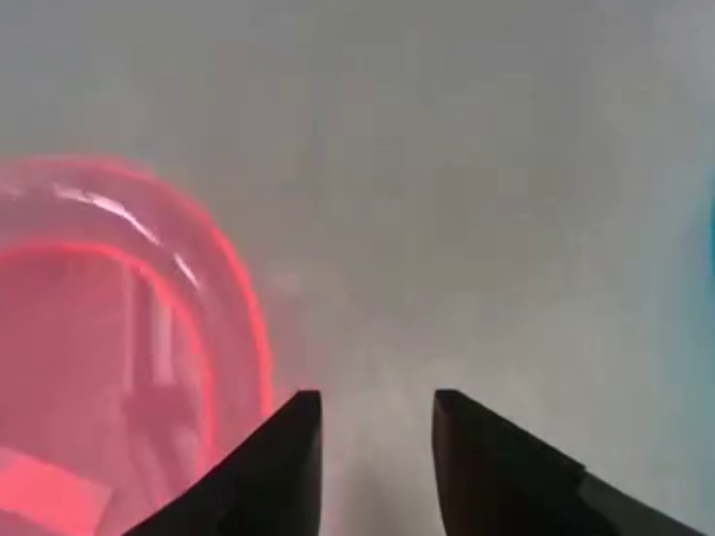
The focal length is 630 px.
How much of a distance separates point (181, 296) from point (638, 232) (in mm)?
109

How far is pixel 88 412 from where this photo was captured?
0.145 metres

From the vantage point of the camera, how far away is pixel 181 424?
13.9 cm

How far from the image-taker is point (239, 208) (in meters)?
0.170

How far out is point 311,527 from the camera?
0.081 meters

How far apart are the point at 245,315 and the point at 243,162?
50mm

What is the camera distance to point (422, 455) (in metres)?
0.126

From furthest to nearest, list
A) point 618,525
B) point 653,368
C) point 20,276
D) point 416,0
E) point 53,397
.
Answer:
point 416,0 → point 20,276 → point 53,397 → point 653,368 → point 618,525

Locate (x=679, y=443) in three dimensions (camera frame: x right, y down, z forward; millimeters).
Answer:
(60, 33, 120)

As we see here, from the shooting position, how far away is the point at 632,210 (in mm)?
148

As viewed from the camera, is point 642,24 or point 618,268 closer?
point 618,268

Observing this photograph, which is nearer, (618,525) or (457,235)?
(618,525)

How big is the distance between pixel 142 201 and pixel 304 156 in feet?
0.156

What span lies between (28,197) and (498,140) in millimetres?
139

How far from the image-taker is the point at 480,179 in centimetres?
16.1

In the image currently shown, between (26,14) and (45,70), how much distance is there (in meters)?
0.041

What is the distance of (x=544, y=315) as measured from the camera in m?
0.138

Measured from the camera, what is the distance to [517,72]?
0.177 meters

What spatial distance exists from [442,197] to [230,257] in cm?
5.6

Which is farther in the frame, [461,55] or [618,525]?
[461,55]

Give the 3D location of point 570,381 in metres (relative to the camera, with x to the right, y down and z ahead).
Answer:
(0.043, 0.023, 0.129)

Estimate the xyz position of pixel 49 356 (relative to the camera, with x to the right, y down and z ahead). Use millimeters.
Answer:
(-79, 23, 156)

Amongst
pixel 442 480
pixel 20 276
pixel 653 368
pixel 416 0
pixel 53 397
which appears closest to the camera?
pixel 442 480
